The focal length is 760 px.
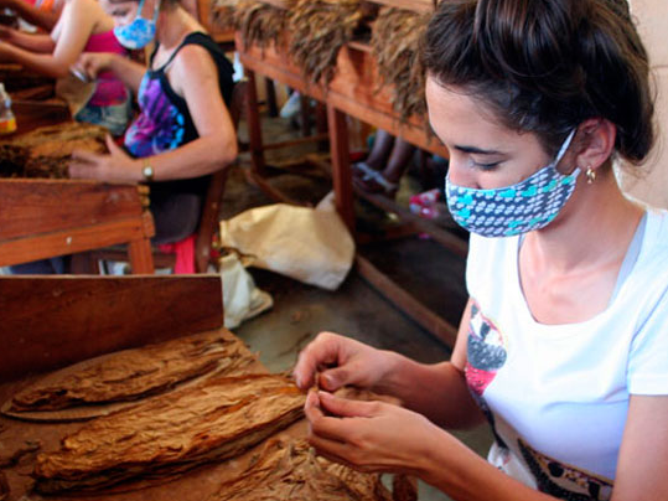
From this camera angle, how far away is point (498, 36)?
1127 millimetres

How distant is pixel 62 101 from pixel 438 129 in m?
3.39

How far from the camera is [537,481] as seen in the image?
143 centimetres

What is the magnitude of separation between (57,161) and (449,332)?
1815 millimetres

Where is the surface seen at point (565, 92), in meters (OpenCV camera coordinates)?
(0.35, -0.24, 1.13)

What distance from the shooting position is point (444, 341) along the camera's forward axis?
3557mm

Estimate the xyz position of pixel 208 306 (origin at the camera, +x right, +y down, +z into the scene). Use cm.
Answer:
(-27, 12, 168)

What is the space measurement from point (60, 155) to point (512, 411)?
2.09 meters

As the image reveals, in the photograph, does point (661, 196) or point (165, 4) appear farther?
point (165, 4)

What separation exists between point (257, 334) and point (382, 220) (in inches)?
64.4

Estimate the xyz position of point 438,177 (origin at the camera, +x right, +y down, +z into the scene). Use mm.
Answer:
(744, -517, 5367)

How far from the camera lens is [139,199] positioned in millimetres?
2590

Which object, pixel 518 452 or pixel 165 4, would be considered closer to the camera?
pixel 518 452

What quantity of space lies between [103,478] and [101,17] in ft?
12.4

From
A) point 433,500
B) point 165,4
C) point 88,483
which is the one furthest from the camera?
point 165,4

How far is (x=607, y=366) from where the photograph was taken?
1.23 m

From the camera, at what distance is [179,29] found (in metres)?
3.21

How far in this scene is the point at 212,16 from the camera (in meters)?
5.21

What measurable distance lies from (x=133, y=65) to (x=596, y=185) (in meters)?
2.94

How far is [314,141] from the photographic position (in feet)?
22.2

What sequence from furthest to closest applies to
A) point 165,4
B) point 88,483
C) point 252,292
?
1. point 252,292
2. point 165,4
3. point 88,483

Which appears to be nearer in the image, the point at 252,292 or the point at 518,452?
the point at 518,452

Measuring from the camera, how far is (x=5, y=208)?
235cm
